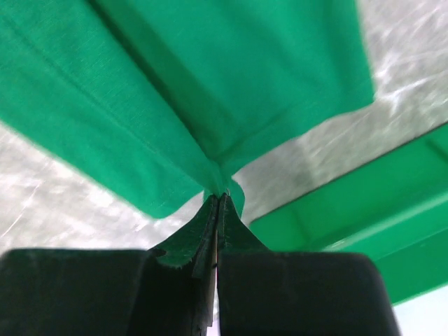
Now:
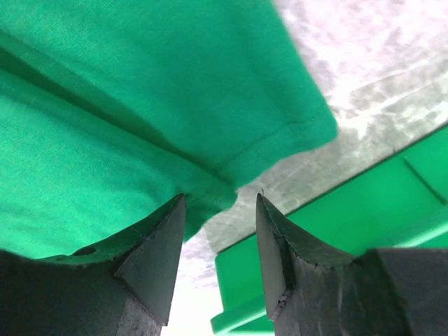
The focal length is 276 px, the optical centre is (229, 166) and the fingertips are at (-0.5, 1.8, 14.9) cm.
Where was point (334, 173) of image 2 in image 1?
[364, 149]
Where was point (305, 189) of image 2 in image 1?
[338, 162]
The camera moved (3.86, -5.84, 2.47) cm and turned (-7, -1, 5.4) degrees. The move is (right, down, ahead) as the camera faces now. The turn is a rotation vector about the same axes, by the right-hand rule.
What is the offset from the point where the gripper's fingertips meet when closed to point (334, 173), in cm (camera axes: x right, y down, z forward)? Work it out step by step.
In image 1: (364, 149)
Lens distortion: small
Corrected for the turn = (364, 149) rotated by (7, 1, -5.4) degrees = (369, 101)
Shift in y = 101 − 173 = -72 px
Pixels from centre = 101 − 166 = -65 px
Depth = (focal length × move down − pixels from centre × move ahead) / shift = (276 × (-5.84) − (-65) × 2.47) / (-72) = (-1611.84 − (-160.55)) / (-72) = -1451.29 / (-72) = 20.2 cm
Right of the camera = (x − centre x) × depth / focal length = (334 − 229) × 20.2 / 276 = 7.7 cm
Down from the camera = (y − centre y) × depth / focal length = (173 − 166) × 20.2 / 276 = 0.5 cm
From the fingertips = (right, down, depth) − fingertips = (7.7, 0.5, 20.2) − (-0.5, 1.8, 14.9) = (8.2, -1.3, 5.3) cm
Would closing now pinch that exact spot? no
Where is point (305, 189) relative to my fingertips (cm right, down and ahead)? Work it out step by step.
In image 1: (338, 162)
Lens distortion: small
Corrected for the turn = (338, 162) rotated by (7, 1, -5.4) degrees = (342, 117)
Shift in y = 117 − 189 = -72 px
Pixels from centre = 117 − 166 = -49 px
Depth = (focal length × move down − pixels from centre × move ahead) / shift = (276 × (-5.84) − (-49) × 2.47) / (-72) = (-1611.84 − (-121.03)) / (-72) = -1490.81 / (-72) = 20.7 cm
Right of the camera = (x − centre x) × depth / focal length = (305 − 229) × 20.7 / 276 = 5.7 cm
Down from the camera = (y − centre y) × depth / focal length = (189 − 166) × 20.7 / 276 = 1.7 cm
From the fingertips = (right, down, depth) − fingertips = (5.7, 1.7, 20.7) − (-0.5, 1.8, 14.9) = (6.2, -0.1, 5.8) cm
Would closing now pinch that exact spot? no
